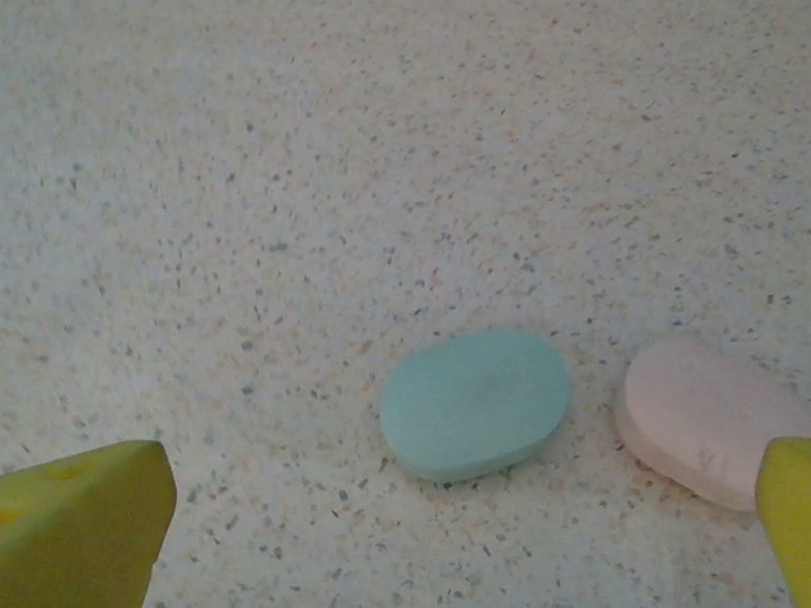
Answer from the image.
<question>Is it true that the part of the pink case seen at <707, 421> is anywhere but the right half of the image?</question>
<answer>No</answer>
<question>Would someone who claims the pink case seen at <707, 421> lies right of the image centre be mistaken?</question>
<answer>No</answer>
